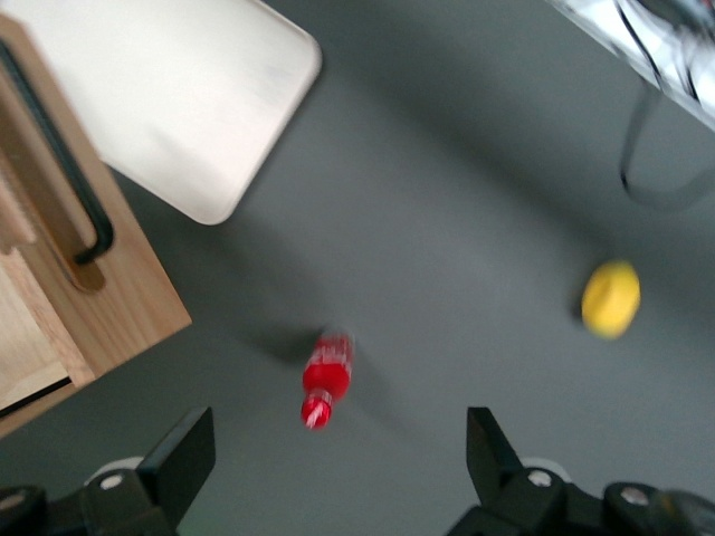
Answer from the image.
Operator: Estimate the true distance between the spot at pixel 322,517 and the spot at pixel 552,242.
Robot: It comes to 51.1 cm.
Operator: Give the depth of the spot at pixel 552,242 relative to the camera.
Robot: Close to 55.8 cm.
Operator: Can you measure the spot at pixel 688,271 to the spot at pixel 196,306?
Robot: They're about 65.6 cm apart.
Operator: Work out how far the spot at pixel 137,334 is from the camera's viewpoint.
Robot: About 28.4 cm from the camera.
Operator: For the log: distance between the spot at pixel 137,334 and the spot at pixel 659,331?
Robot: roughly 61.9 cm
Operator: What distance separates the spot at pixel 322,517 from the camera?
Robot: 63.2 cm.
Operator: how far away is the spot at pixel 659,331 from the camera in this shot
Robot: Its depth is about 57.1 cm.
